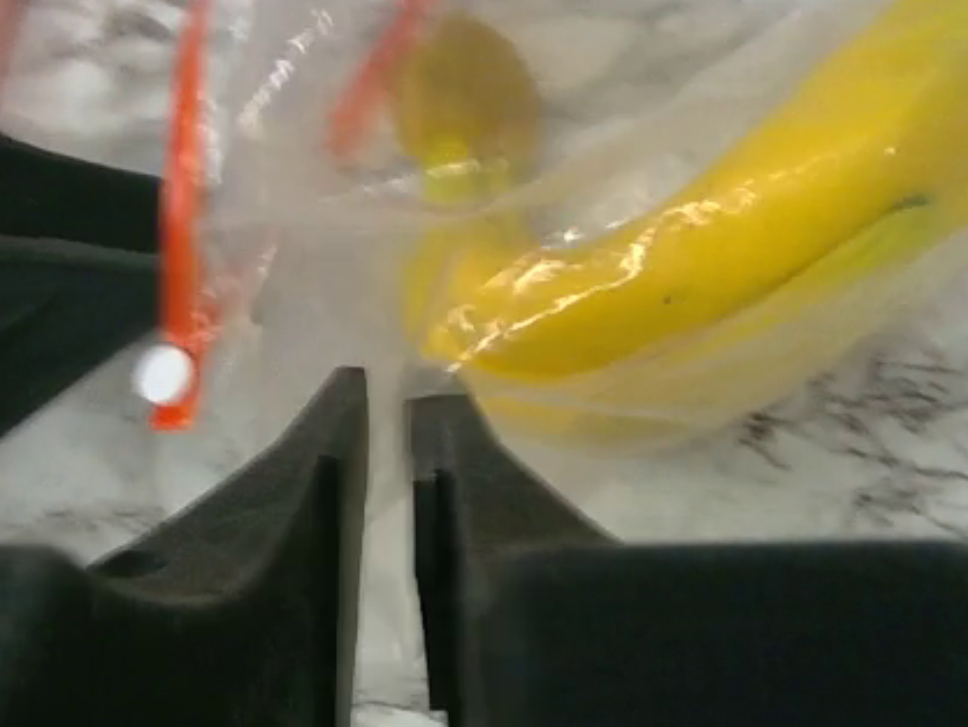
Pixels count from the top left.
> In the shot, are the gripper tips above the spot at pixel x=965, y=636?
yes
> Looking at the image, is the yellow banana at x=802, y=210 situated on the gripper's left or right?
right
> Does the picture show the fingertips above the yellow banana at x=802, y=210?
no
